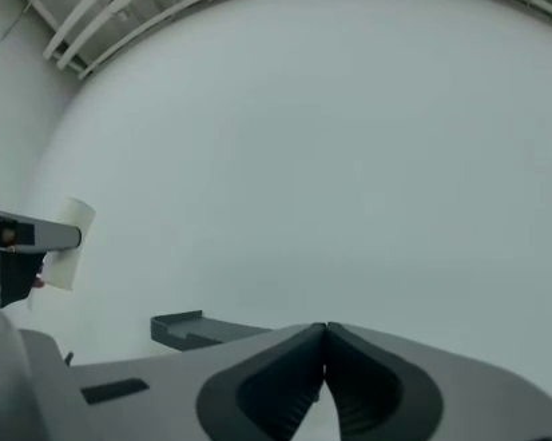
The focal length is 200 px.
**Question:** Need the farther of the holder located at (195, 328) and the spot at (340, 86) from the camera. Reply in plain English.
**Answer:** That would be the spot at (340, 86).

**Question:** What's the depth to the spot at (356, 199)? Reply in plain English.
**Answer:** Close to 25.1 cm.

**Question:** Quick one: depth of the spot at (393, 158)? Reply in plain English.
**Answer:** Depth: 25.0 cm.

**Question:** Which is more close to camera, the spot at (393, 92) or the spot at (449, 170)? Reply in plain English.
**Answer:** It looks like the spot at (449, 170) is nearer.

**Question:** Please report the distance between the lens and the spot at (163, 82). Reply in plain English.
**Answer:** I'd say 56.6 cm.

**Question:** How much distance separates the camera from the spot at (425, 104)? Reply in plain English.
**Answer:** It's roughly 25.8 cm from the lens.

